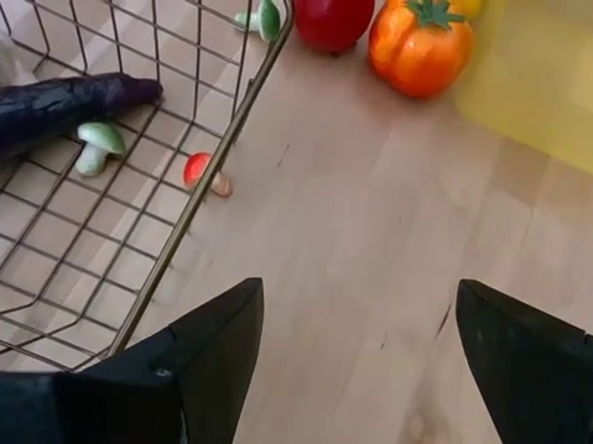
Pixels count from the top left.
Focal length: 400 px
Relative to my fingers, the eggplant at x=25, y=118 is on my left.
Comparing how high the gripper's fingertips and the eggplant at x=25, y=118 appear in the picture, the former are lower.
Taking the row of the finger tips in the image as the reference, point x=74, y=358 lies below it.
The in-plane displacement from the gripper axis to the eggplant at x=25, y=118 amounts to 18 centimeters to the left and 4 centimeters up.
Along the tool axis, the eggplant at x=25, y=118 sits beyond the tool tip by 15 centimeters.
